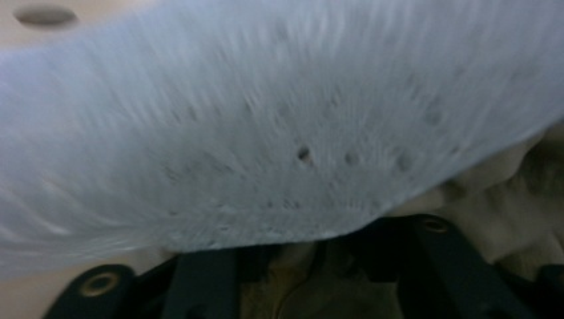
<question>Find the distance between pixel [28, 28] and the camera.</question>
<answer>approx. 26.6 cm</answer>
